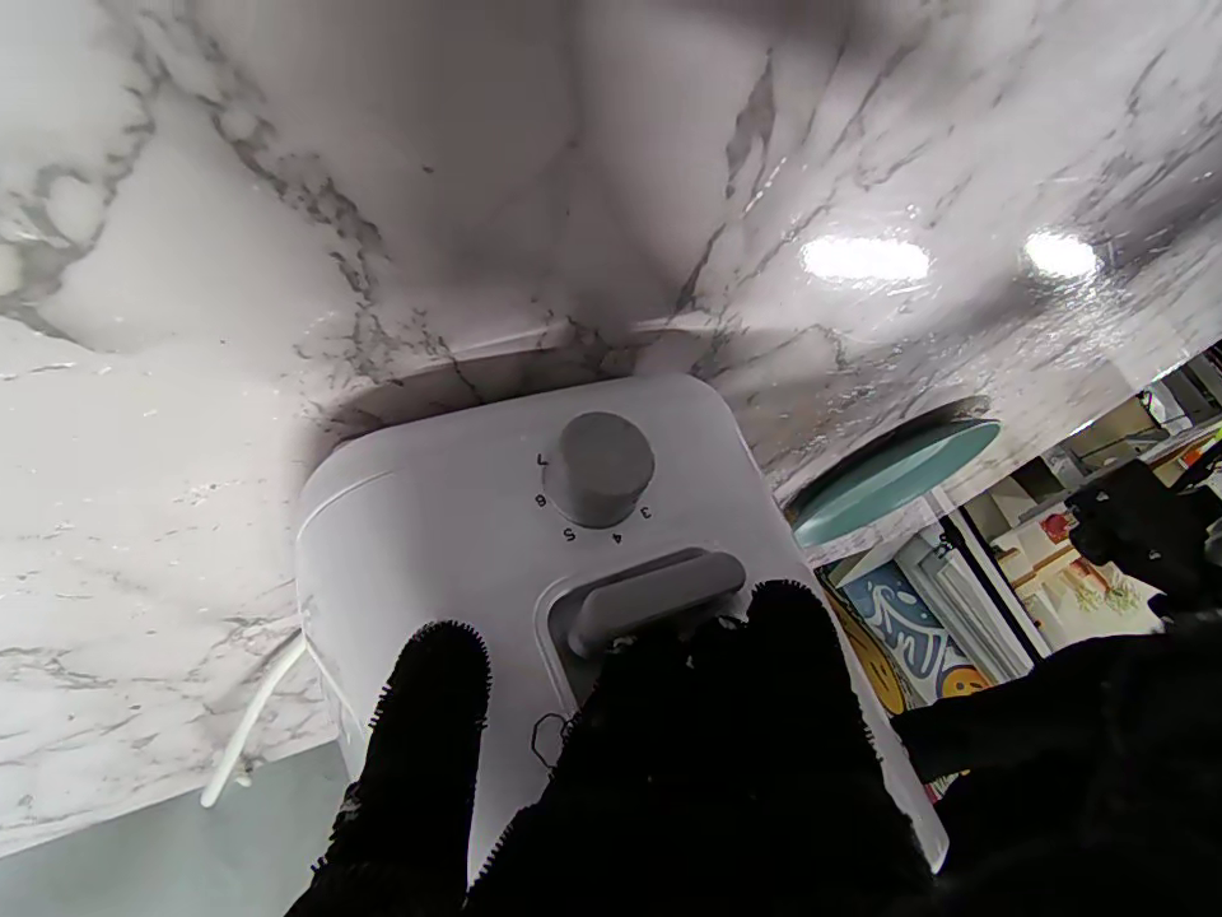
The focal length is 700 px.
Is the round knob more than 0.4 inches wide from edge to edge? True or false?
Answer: True
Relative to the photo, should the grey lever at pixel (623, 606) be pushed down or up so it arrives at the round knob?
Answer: up
